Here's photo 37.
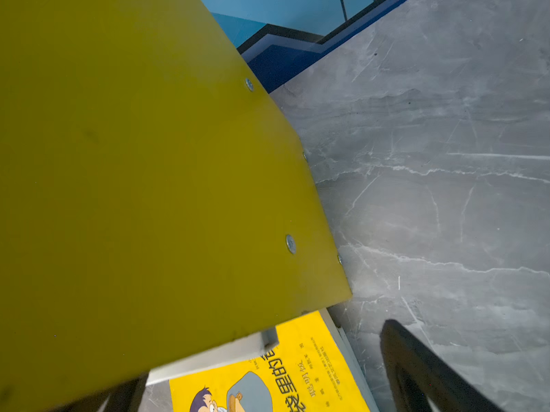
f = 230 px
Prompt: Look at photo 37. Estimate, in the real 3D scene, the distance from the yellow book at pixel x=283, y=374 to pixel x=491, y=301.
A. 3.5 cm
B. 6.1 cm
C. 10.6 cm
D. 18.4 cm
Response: D.

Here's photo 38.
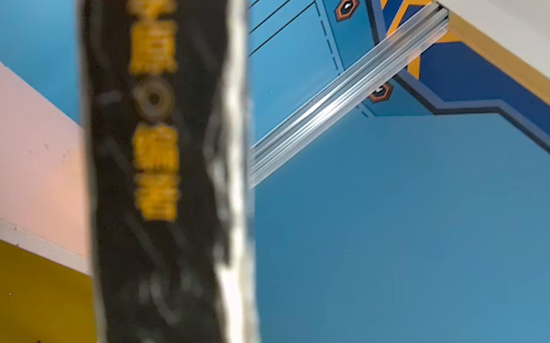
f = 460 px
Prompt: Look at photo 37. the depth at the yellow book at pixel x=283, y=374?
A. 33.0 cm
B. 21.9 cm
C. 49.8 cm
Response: B.

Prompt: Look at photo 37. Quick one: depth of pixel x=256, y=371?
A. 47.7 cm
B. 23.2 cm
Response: B.

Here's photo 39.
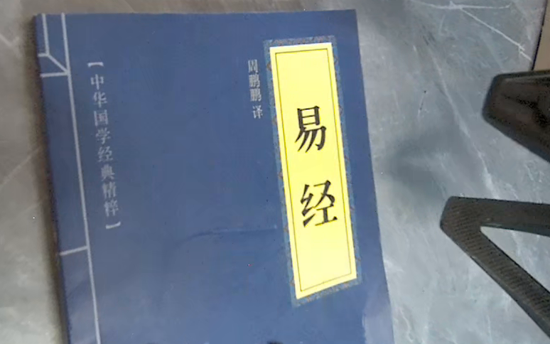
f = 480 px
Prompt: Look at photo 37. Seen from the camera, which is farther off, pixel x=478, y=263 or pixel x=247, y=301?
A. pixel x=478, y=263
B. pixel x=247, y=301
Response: A.

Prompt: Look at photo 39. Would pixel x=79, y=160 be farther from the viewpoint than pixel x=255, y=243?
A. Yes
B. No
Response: B.

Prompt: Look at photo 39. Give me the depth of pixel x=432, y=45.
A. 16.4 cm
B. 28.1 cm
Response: B.

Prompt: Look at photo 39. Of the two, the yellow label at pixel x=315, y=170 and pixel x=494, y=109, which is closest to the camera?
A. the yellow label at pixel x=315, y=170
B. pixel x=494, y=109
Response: B.

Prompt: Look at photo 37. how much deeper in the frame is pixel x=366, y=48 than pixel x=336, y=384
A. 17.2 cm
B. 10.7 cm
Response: B.

